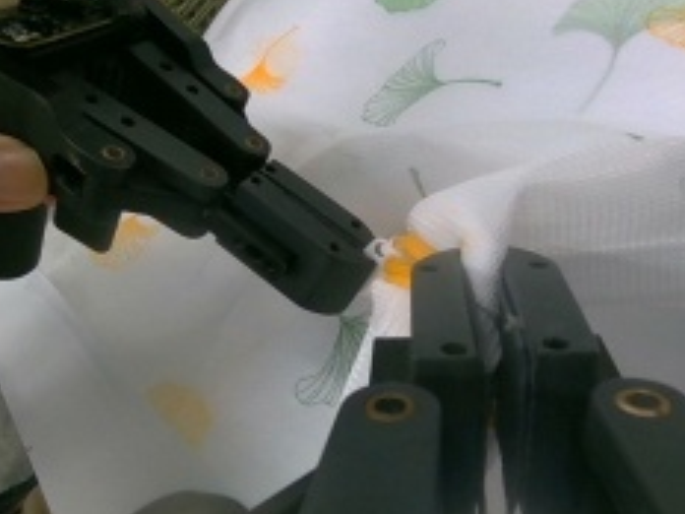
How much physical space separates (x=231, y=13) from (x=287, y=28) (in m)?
0.068

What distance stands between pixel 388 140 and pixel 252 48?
0.151 metres

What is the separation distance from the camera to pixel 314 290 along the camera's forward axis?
7.23 inches

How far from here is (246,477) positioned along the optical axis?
0.728 feet

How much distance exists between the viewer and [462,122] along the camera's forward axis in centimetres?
24.3

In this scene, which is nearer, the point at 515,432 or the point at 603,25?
the point at 515,432

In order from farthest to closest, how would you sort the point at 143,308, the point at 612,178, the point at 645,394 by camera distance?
the point at 143,308 > the point at 612,178 > the point at 645,394

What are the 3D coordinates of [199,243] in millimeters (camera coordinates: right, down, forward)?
(-66, -6, 312)

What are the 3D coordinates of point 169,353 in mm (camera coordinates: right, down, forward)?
(-72, 41, 285)

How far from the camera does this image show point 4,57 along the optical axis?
0.505 ft

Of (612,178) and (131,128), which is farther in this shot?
(131,128)

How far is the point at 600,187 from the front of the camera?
0.120 meters

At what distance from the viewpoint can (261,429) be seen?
0.228m

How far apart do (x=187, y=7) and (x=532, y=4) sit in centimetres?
24.4

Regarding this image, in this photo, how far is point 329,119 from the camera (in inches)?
11.65

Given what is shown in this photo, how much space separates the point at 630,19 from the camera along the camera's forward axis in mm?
215

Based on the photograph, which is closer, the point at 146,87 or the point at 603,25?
the point at 146,87

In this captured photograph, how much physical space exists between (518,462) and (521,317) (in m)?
0.019

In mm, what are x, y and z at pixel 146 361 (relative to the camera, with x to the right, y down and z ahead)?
(-85, 46, 293)

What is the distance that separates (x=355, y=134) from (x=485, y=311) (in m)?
0.190

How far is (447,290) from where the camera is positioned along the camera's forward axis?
0.094 m

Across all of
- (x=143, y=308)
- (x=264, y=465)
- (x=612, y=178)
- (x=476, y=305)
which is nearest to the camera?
(x=476, y=305)

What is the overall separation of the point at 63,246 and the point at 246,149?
10.23 inches
